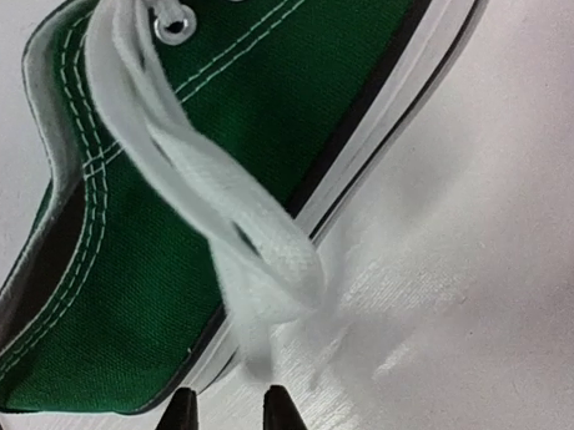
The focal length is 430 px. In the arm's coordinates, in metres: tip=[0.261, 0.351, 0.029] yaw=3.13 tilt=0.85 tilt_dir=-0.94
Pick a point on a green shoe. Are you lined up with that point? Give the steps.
Green shoe: pixel (338, 9)
Spot straight below the gripper: (299, 371)
Offset right in the picture ≈ 0.030 m
Offset up in the picture ≈ 0.089 m
Picture right, in the arm's axes = (cos(yaw), sin(yaw)) = (cos(3.13), sin(3.13)) = (-1.000, 0.012)
Picture up, in the arm's axes = (-sin(yaw), cos(yaw)) = (-0.012, -1.000)
Move = offset right × picture right + offset up × picture up = 0.030 × (-1.000, 0.012) + 0.089 × (-0.012, -1.000) = (-0.031, -0.089) m
Goal = tip + move = (0.261, 0.351) + (-0.031, -0.089) = (0.230, 0.262) m
Distance to move = √((-0.031)² + (-0.089)²) = 0.094 m
Lined up (within 0.02 m)? 0.094 ≥ 0.02, so no
